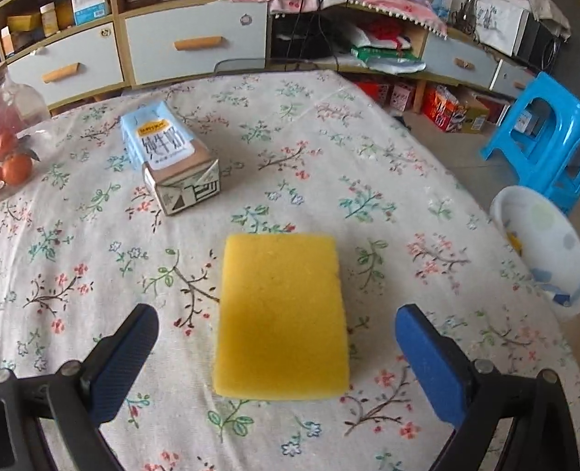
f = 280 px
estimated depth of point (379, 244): 192 millimetres
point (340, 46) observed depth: 800 millimetres
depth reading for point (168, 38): 530 millimetres
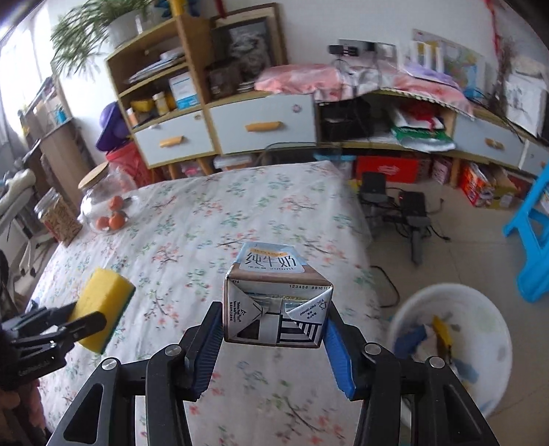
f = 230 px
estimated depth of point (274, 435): 131 millimetres
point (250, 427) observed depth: 139 millimetres
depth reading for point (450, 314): 238 millimetres
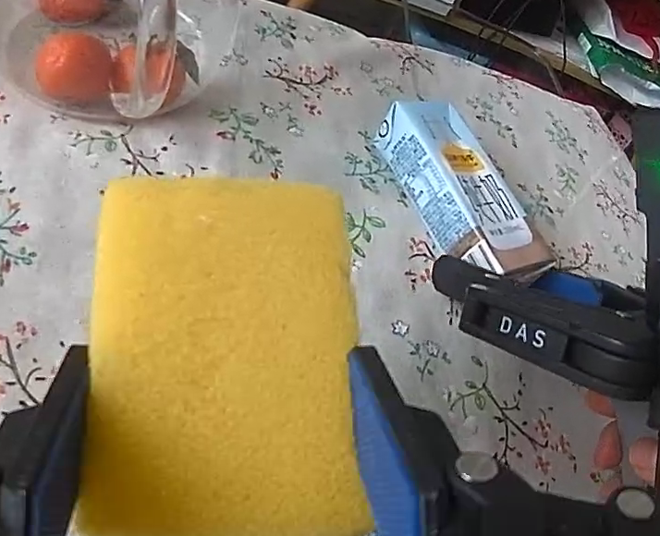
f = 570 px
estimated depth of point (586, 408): 289 millimetres
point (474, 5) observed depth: 807 millimetres
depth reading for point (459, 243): 285 millimetres
